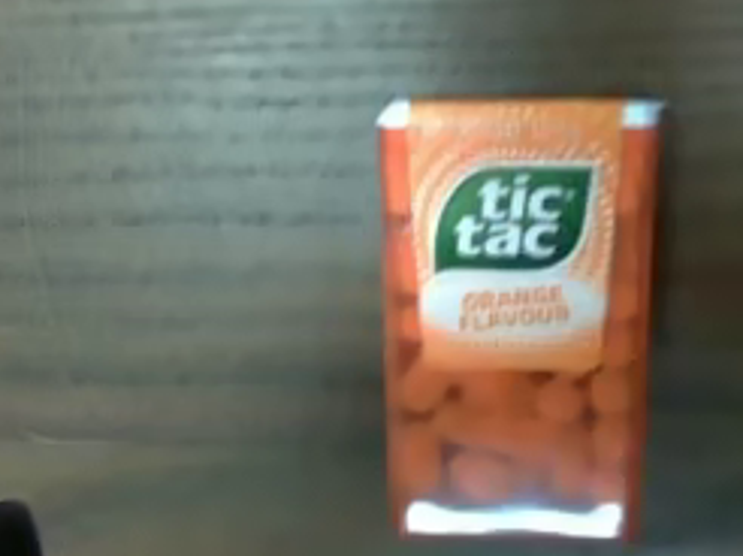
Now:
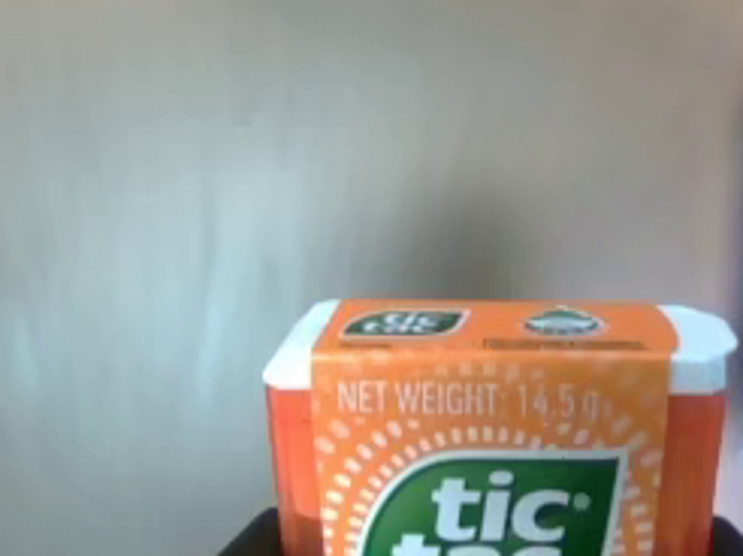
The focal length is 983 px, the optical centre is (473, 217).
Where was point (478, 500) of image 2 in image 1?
moved
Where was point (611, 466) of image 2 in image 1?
moved
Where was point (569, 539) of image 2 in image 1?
moved
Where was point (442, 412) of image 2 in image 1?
moved
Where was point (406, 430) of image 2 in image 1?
moved
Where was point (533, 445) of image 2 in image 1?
moved
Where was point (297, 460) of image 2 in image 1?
moved
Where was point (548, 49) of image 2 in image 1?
out of view
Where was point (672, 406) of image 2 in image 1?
moved
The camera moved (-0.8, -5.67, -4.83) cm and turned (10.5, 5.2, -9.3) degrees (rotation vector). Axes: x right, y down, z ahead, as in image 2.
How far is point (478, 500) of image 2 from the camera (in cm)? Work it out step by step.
Match in image 1: it moved, so can't triangulate
Estimated depth ≈ 7.0 cm
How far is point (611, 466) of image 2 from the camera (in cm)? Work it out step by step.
Match in image 1: it moved, so can't triangulate
Estimated depth ≈ 6.9 cm
